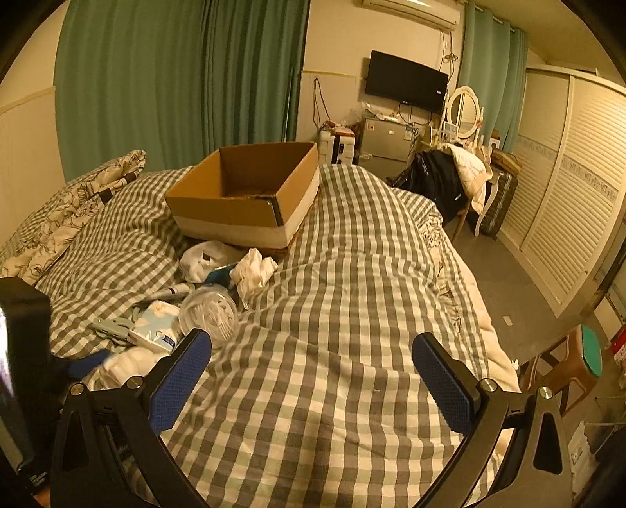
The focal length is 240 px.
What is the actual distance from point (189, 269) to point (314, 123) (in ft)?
6.683

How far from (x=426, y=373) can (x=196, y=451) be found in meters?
0.152

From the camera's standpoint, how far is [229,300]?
25.3 centimetres

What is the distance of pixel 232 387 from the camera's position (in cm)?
16.0

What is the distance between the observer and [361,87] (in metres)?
1.657

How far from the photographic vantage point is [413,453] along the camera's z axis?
0.388 ft

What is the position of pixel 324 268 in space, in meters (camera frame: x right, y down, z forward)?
(0.014, 0.009, 0.297)

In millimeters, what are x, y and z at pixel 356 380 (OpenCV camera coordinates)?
(34, 92, 169)

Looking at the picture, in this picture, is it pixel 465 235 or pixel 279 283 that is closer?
pixel 279 283

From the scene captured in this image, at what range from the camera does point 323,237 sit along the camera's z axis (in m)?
0.389

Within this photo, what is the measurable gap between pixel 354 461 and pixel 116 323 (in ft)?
0.880

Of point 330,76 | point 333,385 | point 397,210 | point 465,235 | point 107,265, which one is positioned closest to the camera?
point 333,385

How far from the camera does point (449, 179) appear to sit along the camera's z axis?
1.001m

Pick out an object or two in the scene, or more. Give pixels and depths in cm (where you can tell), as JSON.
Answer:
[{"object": "floral pillow", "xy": [71, 211]}, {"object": "stool", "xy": [579, 360]}, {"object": "floor", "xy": [520, 274]}, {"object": "bottle", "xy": [129, 362], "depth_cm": 14.5}]

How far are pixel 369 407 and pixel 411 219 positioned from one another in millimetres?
333

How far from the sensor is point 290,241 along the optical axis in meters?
0.372

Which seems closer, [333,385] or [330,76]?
[333,385]

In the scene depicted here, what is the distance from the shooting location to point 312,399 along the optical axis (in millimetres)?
153
